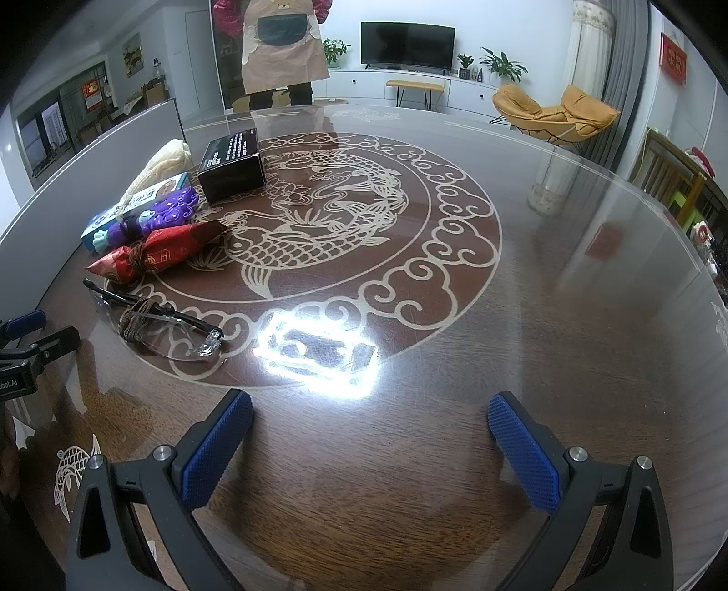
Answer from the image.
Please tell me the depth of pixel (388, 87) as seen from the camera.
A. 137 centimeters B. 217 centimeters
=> B
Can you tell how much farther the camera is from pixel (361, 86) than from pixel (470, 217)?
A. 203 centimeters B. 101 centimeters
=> A
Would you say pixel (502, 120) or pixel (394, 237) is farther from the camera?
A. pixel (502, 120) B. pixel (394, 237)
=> A
